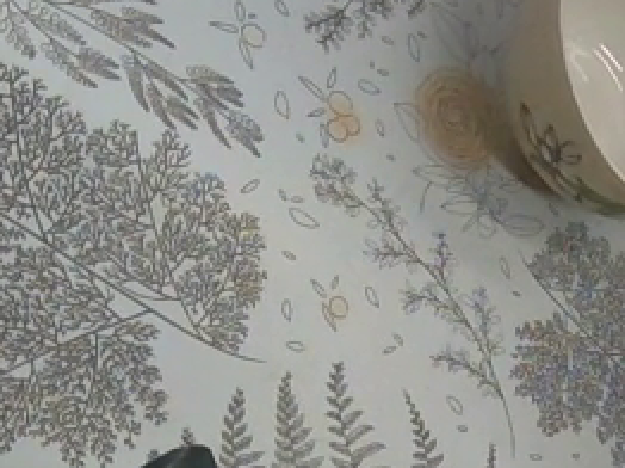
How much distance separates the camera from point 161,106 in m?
0.310

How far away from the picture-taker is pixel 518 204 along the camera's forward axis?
37.2 centimetres

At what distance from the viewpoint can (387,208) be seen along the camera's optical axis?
1.120 feet

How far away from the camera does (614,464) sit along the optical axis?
1.214ft

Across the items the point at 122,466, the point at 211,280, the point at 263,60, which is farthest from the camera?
the point at 263,60

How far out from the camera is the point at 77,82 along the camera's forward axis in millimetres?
299

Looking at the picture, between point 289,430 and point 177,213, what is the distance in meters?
0.078

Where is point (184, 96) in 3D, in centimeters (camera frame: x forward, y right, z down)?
(31.4, -3.9, -4.2)

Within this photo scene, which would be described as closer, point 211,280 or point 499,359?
point 211,280

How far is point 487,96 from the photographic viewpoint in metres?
0.374

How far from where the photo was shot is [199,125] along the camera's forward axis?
1.031 ft

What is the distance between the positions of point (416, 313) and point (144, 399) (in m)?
0.103

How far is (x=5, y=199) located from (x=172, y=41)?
7.4 cm

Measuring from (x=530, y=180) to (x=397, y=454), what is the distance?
127mm

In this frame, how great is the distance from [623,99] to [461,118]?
2.88 inches

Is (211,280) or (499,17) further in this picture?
(499,17)

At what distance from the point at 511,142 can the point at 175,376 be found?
16.7 cm

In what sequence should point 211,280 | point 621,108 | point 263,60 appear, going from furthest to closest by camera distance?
point 621,108
point 263,60
point 211,280

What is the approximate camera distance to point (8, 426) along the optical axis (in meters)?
0.270

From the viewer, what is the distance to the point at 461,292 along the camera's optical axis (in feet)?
1.148

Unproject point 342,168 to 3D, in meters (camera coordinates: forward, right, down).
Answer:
(0.336, 0.011, -0.022)

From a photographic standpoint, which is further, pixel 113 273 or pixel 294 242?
pixel 294 242

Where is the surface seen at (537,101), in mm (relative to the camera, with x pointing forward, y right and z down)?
(326, 78, -46)
